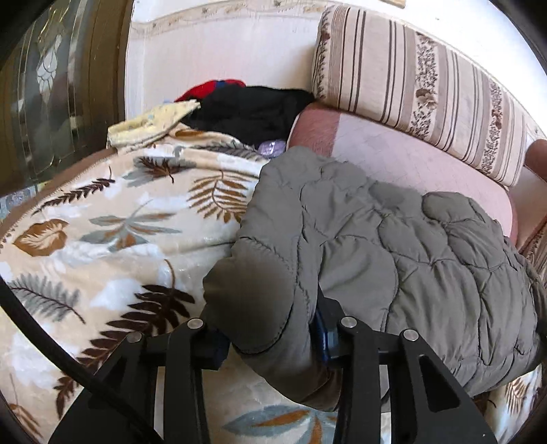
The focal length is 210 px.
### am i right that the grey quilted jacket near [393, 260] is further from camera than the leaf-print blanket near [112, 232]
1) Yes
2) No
2)

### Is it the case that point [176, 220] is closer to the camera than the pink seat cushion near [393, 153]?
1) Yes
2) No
1)

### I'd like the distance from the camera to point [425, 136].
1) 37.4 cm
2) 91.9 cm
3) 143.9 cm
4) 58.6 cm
1)

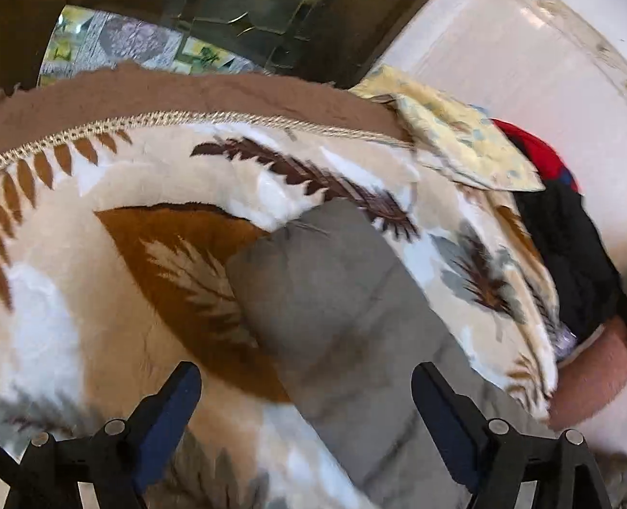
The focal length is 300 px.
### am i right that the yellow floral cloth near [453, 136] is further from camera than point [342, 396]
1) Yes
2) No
1)

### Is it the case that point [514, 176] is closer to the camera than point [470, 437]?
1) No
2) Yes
1)

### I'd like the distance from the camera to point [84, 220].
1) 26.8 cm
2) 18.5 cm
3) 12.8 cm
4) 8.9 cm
3)

